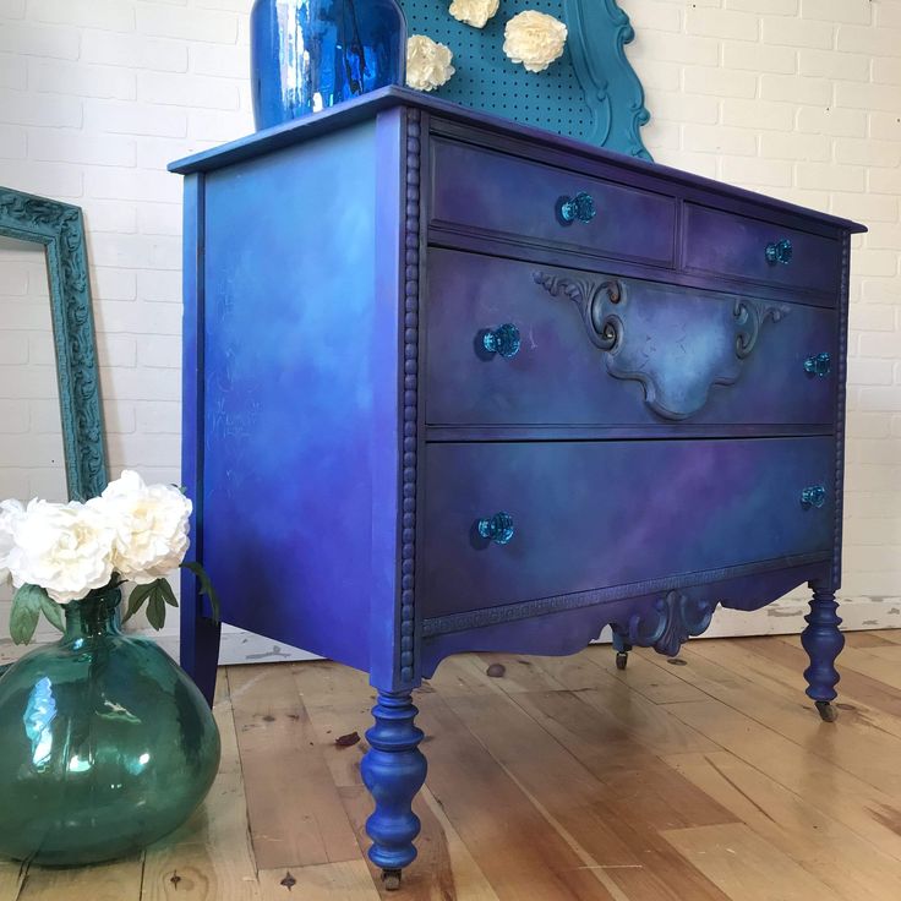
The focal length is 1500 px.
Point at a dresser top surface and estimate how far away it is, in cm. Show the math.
Pixel: (473, 120)
Edge pixels: (179, 159), (864, 228)
Apparent size = √((864 - 179)² + (228 - 159)²) = 688 px
Real size ≈ 93.9 cm
Distance = focal length × real size / apparent size = 1500 × 93.9 / 688 = 204.7 cm
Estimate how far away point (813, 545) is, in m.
2.608
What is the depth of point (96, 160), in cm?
272.2
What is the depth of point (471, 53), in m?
2.921
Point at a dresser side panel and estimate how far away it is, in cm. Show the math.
Pixel: (295, 391)
Edge pixels: (295, 148), (295, 644)
Apparent size = 644 - 148 = 496 px
Real size ≈ 69.2 cm
Distance = focal length × real size / apparent size = 1500 × 69.2 / 496 = 209.3 cm
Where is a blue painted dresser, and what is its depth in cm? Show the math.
Pixel: (497, 407)
Edge pixels: (185, 376), (840, 437)
Apparent size = √((840 - 185)² + (437 - 376)²) = 658 px
Real size ≈ 92.7 cm
Distance = focal length × real size / apparent size = 1500 × 92.7 / 658 = 211.3 cm
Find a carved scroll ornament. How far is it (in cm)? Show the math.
Pixel: (666, 336)
Edge pixels: (536, 282), (744, 358)
Apparent size = √((744 - 536)² + (358 - 282)²) = 221 px
Real size ≈ 33.4 cm
Distance = focal length × real size / apparent size = 1500 × 33.4 / 221 = 226.7 cm
